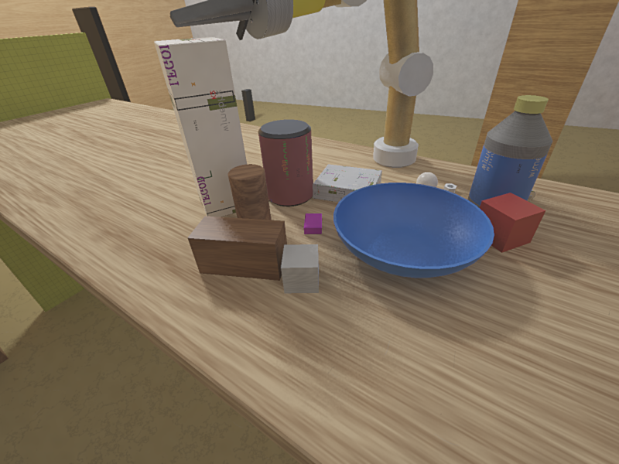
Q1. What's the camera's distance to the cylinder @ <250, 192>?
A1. 36.8 centimeters

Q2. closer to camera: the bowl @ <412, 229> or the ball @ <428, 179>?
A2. The bowl

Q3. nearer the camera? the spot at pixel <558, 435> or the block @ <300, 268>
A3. The spot at pixel <558, 435>

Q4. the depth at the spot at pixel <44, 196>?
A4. 52.4 centimeters

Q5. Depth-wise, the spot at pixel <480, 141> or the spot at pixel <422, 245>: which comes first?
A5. The spot at pixel <422, 245>

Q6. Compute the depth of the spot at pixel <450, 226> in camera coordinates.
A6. 38.1 centimeters

